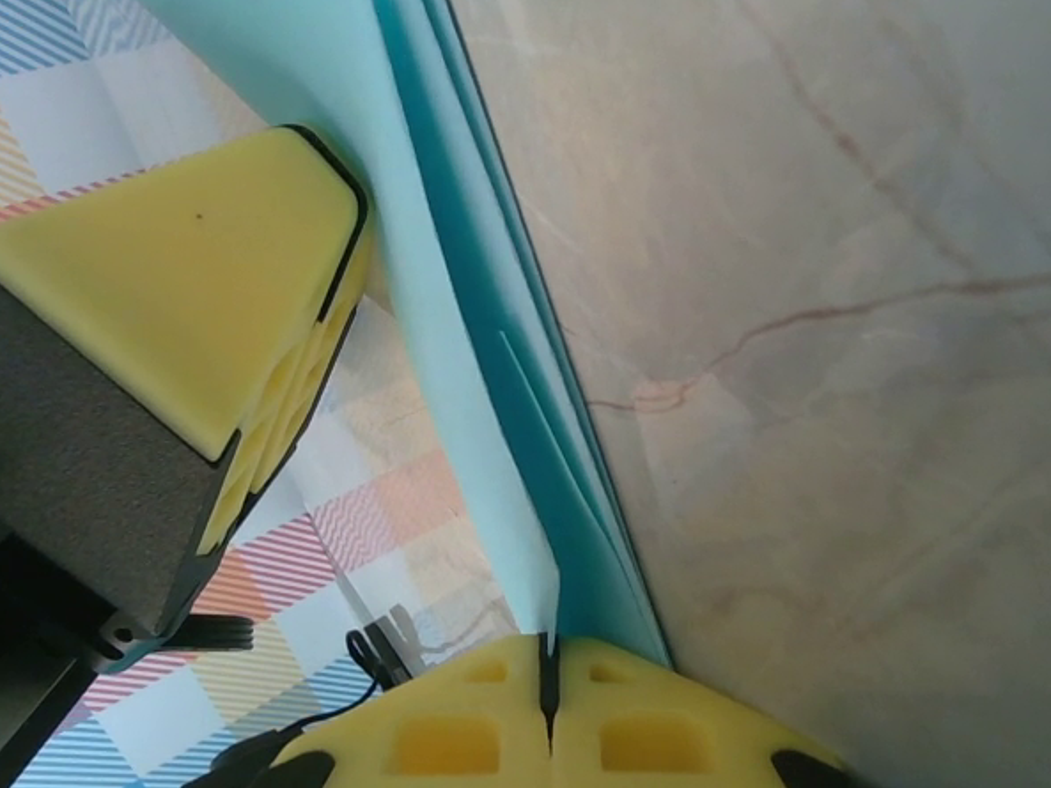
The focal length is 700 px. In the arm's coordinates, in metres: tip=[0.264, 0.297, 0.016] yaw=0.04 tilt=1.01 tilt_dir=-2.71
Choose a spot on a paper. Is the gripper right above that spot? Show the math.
Paper: pixel (468, 339)
Where the gripper would land: (612, 632)
Gap right in the image ≈ -0.027 m
Gap up in the image ≈ 0.036 m
Image right, in the arm's axes = (cos(yaw), sin(yaw)) = (cos(0.04), sin(0.04)) = (0.999, 0.040)
Image up, in the arm's axes = (-sin(yaw), cos(yaw)) = (-0.040, 0.999)
Move = gap right × image right + gap up × image up = -0.027 × (0.999, 0.040) + 0.036 × (-0.040, 0.999) = (-0.028, 0.035) m
Target = tip + move = (0.264, 0.297) + (-0.028, 0.035) = (0.236, 0.332) m
Length of the move = √((-0.028)² + 0.035²) = 0.045 m
Lined up (within 0.02 m)? 0.045 ≥ 0.02, so no
